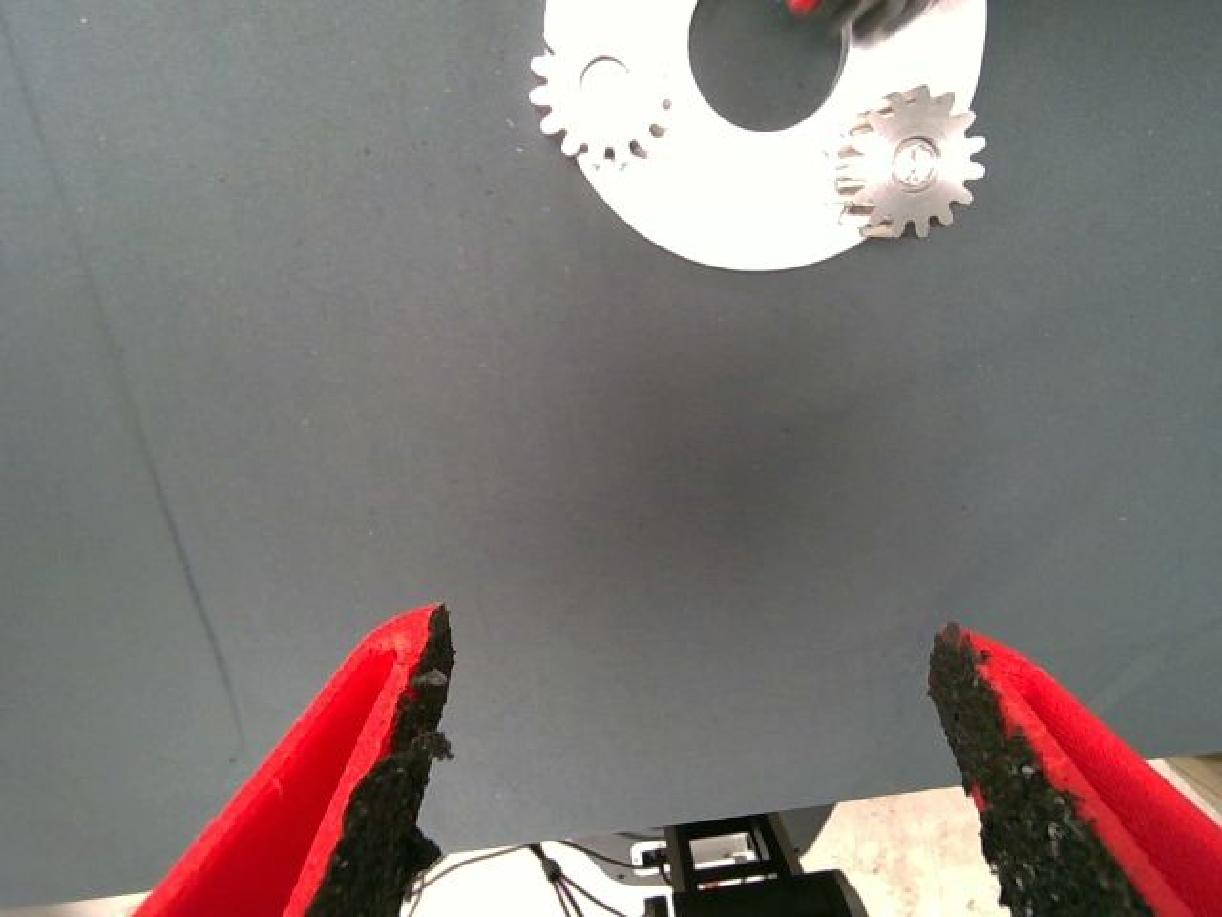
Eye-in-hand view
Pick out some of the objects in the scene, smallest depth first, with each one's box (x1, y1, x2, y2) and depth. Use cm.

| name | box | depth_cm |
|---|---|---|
| silver metal gear | [529, 50, 670, 168] | 24.1 |
| silver metal gear | [836, 86, 985, 239] | 24.7 |
| white ring plate | [544, 0, 987, 271] | 25.3 |

